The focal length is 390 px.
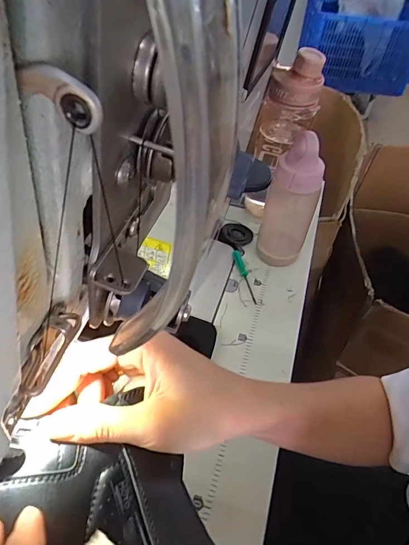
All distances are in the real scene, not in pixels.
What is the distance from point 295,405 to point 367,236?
1180mm

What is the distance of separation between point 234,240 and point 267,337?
18.0 cm

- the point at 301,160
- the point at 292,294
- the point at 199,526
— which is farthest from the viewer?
the point at 292,294

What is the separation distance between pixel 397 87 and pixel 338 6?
605 millimetres

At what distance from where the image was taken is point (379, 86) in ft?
7.676

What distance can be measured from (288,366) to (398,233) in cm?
102.9

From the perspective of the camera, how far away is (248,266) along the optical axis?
59.0 centimetres

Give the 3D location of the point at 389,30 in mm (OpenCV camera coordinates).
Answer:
(1004, -1316, 2110)

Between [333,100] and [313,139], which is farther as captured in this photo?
[333,100]

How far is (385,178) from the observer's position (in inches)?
46.32

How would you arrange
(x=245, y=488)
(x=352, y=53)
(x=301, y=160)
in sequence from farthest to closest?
(x=352, y=53) > (x=301, y=160) > (x=245, y=488)

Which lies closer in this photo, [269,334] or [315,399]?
[315,399]

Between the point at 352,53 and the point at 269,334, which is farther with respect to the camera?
the point at 352,53

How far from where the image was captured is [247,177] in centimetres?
37.1

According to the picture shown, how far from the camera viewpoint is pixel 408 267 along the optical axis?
1.337 m

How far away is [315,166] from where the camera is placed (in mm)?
480

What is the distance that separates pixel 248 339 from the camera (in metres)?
0.507

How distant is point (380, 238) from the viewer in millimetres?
1322

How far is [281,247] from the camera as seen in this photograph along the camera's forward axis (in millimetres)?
583

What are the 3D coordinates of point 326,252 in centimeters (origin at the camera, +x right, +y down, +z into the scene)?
(25.9, -4.2, 82.2)

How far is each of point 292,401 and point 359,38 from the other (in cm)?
244.3

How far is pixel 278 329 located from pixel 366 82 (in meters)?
2.329

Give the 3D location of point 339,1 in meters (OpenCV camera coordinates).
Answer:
(0.811, -1.626, 2.329)
